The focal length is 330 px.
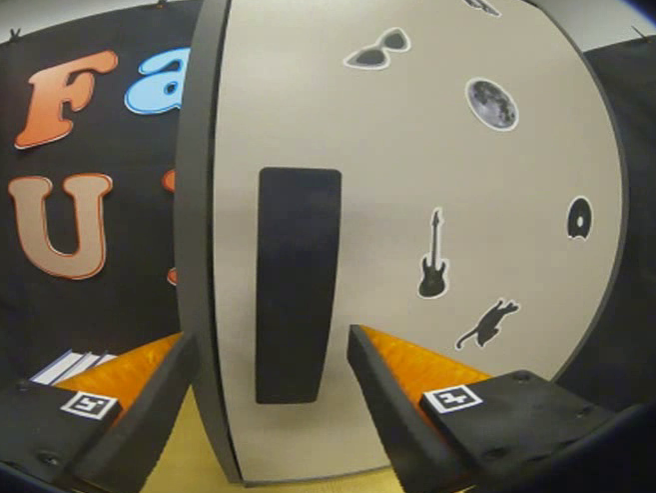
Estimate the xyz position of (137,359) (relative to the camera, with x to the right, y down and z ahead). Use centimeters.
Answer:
(-7.2, 5.3, 10.6)

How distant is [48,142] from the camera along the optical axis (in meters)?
0.520

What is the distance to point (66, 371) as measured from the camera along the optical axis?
327mm

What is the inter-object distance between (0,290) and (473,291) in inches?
38.25

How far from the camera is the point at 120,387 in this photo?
0.271 ft

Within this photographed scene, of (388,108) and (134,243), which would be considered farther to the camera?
(134,243)

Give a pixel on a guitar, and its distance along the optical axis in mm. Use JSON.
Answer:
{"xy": [433, 256], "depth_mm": 193}

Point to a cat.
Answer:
[489, 324]

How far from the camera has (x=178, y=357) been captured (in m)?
0.117

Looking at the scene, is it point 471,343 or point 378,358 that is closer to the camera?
point 378,358

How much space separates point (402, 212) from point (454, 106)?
0.087 metres

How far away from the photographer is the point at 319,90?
15.8 cm

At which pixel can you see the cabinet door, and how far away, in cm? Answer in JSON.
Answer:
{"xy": [423, 181], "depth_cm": 18.2}

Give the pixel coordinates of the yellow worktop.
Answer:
[184,481]

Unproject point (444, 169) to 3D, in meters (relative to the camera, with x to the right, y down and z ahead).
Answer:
(0.072, -0.051, 0.184)

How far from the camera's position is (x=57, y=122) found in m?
0.522

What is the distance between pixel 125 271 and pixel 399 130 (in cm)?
62.7

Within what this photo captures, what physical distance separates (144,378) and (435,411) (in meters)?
0.095

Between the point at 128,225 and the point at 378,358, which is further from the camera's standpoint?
the point at 128,225

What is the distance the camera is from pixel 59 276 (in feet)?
1.806

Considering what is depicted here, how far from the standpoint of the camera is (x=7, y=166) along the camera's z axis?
1.623 ft

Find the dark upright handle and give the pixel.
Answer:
[299,286]
